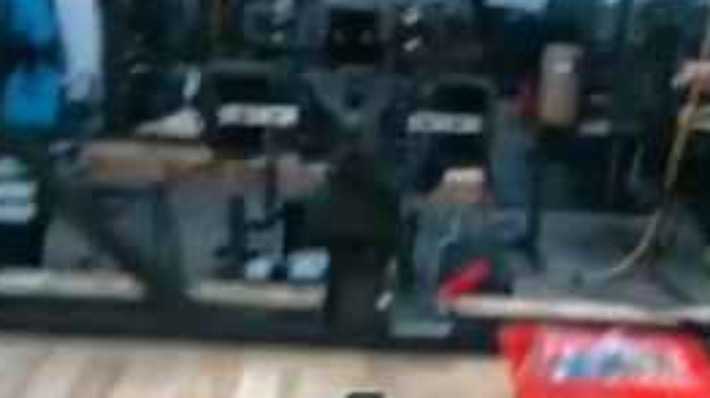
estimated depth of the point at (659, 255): 4.29 m
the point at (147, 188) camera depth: 1.93 m
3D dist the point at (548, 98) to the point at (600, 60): 0.32 m
